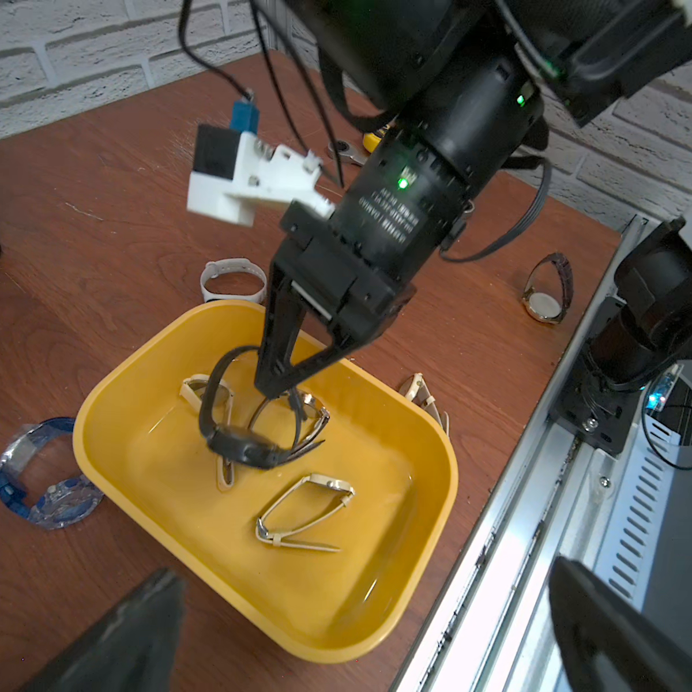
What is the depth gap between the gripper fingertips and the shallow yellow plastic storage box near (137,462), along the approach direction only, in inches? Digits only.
6.6
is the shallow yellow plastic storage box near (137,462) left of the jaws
yes
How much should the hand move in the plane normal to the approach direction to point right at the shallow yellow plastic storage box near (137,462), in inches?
left 7.1; down 4.6
